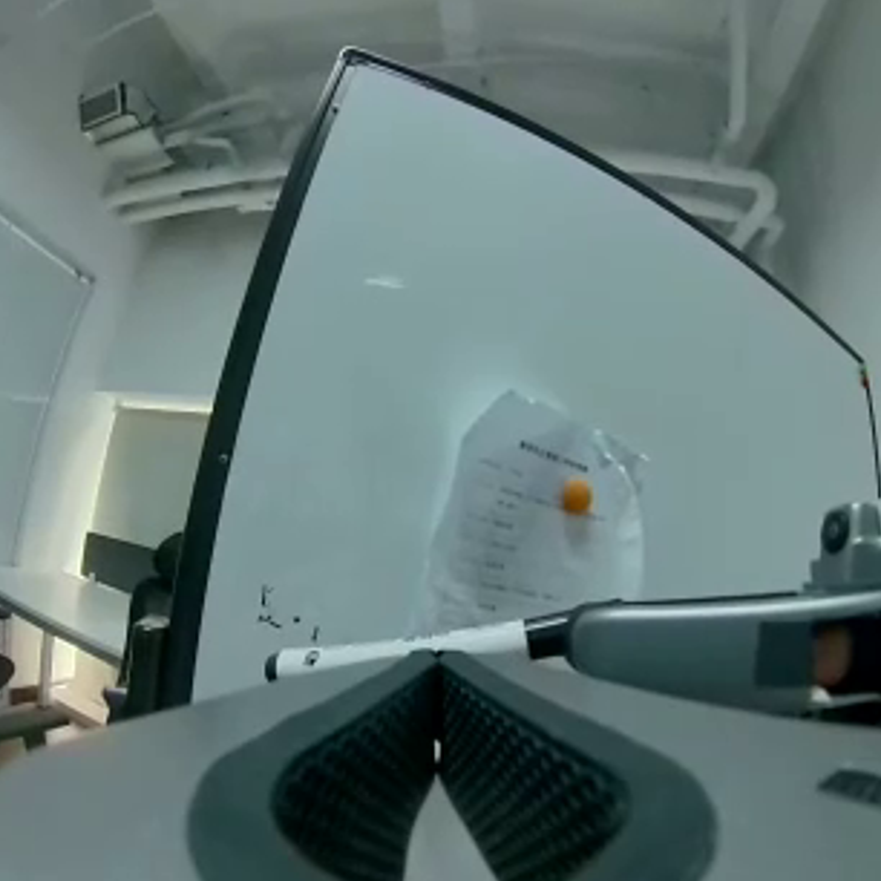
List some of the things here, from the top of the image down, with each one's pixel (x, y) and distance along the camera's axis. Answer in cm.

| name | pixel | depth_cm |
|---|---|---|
| whiteboard | [430, 254] | 35.9 |
| white paper sheet | [505, 548] | 33.3 |

